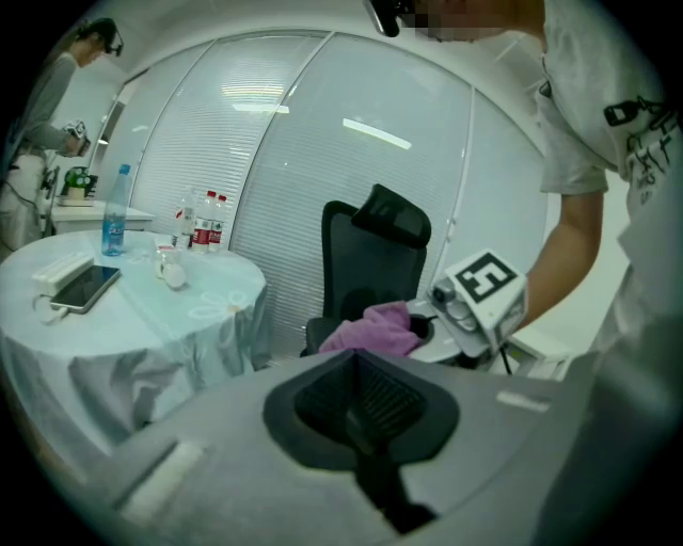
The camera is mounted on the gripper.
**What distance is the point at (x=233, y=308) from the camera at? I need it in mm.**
252 millimetres

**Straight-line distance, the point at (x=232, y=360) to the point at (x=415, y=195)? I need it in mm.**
937 millimetres

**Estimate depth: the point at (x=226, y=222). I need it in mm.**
634 millimetres

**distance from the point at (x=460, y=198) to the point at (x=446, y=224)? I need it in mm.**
191 millimetres

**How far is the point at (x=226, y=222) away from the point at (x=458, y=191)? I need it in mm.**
1229 millimetres

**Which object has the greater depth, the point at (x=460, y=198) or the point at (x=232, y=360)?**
the point at (x=460, y=198)

